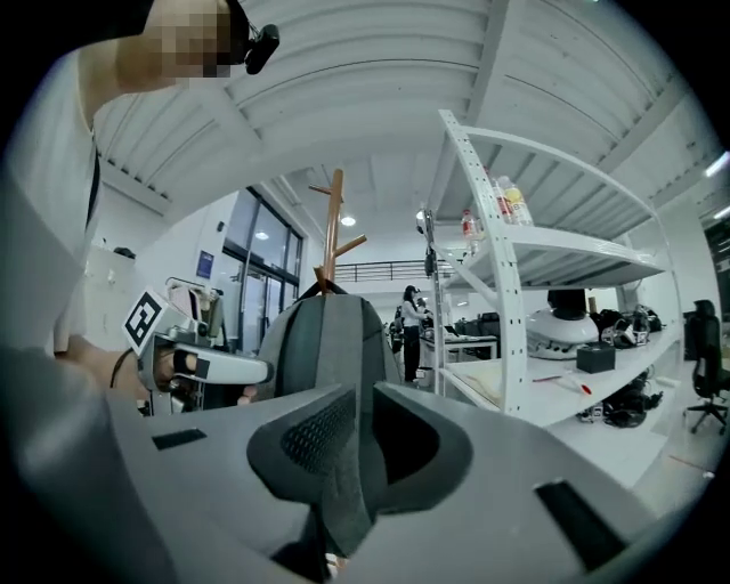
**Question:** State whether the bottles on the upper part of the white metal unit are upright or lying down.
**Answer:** The bottles are standing upright.

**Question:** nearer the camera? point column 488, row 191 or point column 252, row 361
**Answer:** point column 252, row 361

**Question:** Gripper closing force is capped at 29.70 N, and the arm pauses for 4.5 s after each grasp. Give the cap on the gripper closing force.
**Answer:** 29.70 N

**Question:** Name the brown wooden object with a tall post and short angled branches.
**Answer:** A coat stand.

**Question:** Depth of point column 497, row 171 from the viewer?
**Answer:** about 21.2in

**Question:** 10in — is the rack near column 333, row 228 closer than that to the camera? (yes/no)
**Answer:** no

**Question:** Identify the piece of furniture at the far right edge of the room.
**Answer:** It is a black office chair on a wheeled base.

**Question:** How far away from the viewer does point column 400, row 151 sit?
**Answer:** about 47.0in

